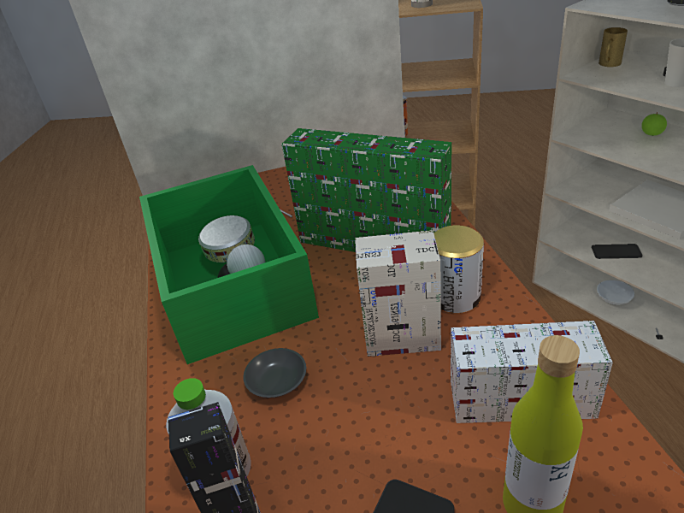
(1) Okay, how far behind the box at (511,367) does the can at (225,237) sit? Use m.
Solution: Looks like 0.275 m.
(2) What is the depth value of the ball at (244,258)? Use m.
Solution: The depth is 0.822 m.
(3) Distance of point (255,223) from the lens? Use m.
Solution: Looks like 1.057 m.
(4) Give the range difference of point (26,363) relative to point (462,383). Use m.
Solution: by 1.550 m
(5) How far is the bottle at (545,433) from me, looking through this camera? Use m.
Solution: It's roughly 0.481 m from the lens.
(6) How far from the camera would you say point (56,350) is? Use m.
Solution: 2.223 m, roughly.
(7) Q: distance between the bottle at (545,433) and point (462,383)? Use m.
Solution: It comes to 0.155 m.
